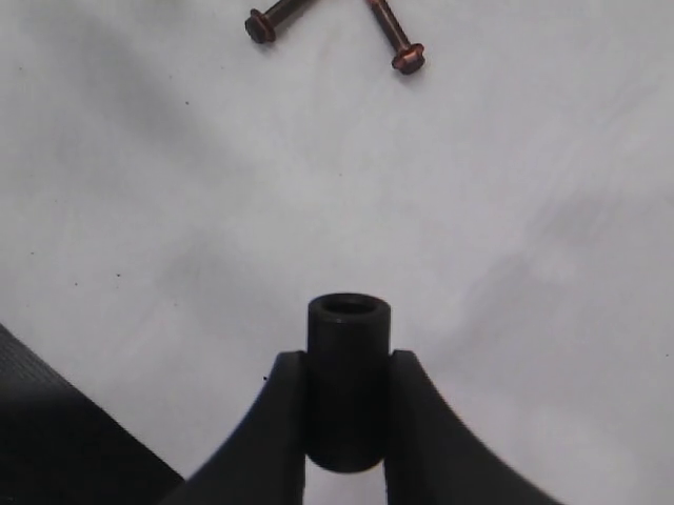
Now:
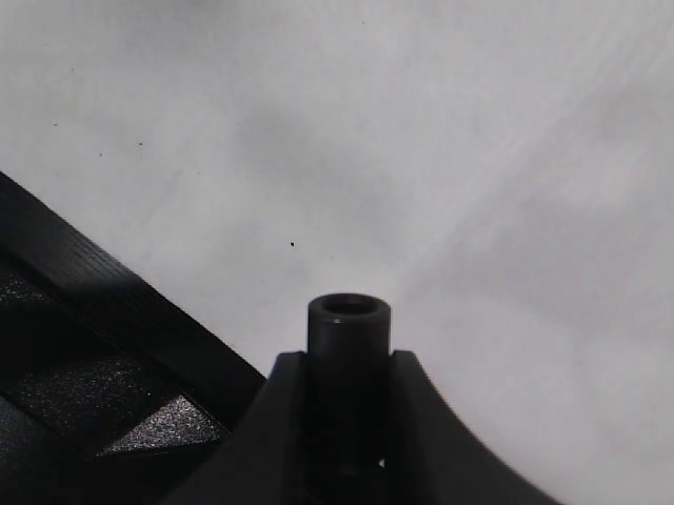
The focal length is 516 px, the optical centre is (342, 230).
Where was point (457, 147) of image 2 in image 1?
[392, 291]
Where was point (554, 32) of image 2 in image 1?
[480, 198]
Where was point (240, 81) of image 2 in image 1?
[195, 213]
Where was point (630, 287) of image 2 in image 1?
[544, 436]
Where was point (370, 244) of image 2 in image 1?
hidden
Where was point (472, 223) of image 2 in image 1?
hidden
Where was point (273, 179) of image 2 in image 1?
[216, 307]
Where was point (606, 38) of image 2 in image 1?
[524, 208]
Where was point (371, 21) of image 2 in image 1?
[321, 172]
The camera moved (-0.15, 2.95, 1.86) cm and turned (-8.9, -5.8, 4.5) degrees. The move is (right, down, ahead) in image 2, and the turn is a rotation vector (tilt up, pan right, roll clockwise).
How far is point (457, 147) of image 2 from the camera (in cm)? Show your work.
Match in image 1: (392, 291)
Lens distortion: small
With the camera's turn undone = (392, 291) rotated by (8.9, 5.8, -4.5) degrees = (447, 205)
Parallax in y = 205 - 147 = 58 px
Pixels from centre = 205 - 230 = -25 px
Depth = (focal length · move down - pixels from centre · move ahead) / parallax = (516 · 2.95 - (-25) · 1.86) / 58 = (1522.2 - (-46.5)) / 58 = 1568.7 / 58 = 27.0 cm
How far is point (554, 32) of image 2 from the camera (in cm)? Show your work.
Match in image 1: (480, 198)
Lens distortion: small
With the camera's turn undone = (480, 198) rotated by (8.9, 5.8, -4.5) degrees = (536, 100)
Parallax in y = 100 - 32 = 68 px
Pixels from centre = 100 - 230 = -130 px
Depth = (focal length · move down - pixels from centre · move ahead) / parallax = (516 · 2.95 - (-130) · 1.86) / 68 = (1522.2 - (-241.8)) / 68 = 1764 / 68 = 25.9 cm
